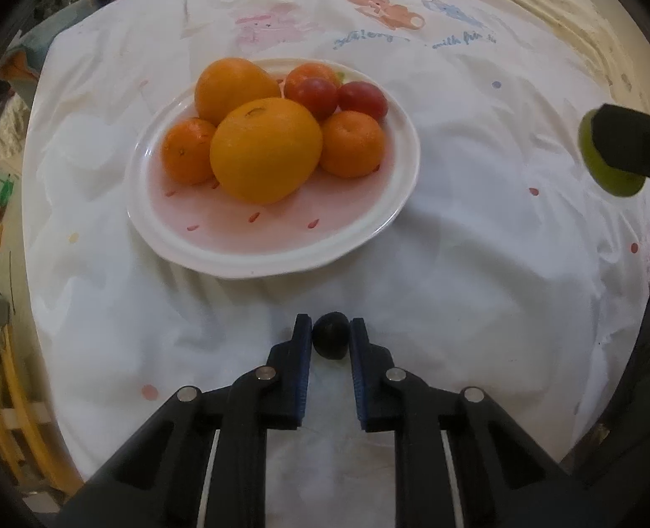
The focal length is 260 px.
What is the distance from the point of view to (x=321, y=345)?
11.8 cm

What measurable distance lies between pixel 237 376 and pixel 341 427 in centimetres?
6.1

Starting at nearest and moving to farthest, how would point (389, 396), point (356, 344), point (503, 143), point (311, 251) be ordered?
point (389, 396) → point (356, 344) → point (311, 251) → point (503, 143)

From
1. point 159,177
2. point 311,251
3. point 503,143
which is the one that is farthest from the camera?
point 503,143

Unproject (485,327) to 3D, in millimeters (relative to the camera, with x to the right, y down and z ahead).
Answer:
(93, 37, 125)

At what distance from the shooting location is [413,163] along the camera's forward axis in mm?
140

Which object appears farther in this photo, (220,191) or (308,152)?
(220,191)

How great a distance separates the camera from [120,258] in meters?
0.13

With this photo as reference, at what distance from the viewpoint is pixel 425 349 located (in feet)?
0.42

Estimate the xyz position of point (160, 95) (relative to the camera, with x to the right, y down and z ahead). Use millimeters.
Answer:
(-155, -156, 166)

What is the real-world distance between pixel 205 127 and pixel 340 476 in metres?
0.21

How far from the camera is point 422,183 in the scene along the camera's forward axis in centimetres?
15.9

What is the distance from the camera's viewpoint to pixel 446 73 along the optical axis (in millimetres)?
187

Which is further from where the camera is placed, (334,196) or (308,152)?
(334,196)

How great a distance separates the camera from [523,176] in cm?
16.2

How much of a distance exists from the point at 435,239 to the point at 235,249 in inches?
4.56

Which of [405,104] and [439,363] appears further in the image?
[405,104]

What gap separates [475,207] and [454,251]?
0.132 feet

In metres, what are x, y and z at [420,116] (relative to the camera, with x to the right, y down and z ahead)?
(0.076, -0.117, 0.171)

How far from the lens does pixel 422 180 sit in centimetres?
15.9

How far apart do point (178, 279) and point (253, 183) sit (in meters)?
0.07

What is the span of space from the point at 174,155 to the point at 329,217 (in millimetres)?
103

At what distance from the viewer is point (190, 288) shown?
13.1 cm
